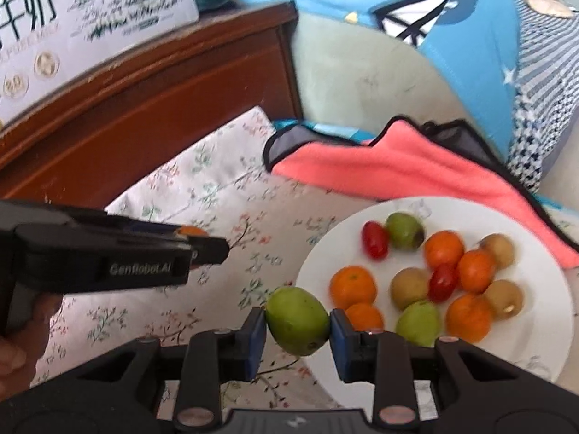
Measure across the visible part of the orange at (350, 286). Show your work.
Actual size ≈ 3.1 cm
Edge pixels: (329, 292), (374, 281)
Size in the image = √((374 − 329)² + (292 − 281)²) = 46 px
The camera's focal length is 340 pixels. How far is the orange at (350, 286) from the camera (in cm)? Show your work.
Distance = focal length × actual size ÷ size in the image = 340 × 3.1 ÷ 46 = 22.9 cm
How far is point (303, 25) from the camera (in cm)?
41.1
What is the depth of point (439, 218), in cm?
27.4
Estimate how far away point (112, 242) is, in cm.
12.9
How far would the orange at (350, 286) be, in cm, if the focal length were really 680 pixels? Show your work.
Distance = focal length × actual size ÷ size in the image = 680 × 3.1 ÷ 46 = 45.8 cm
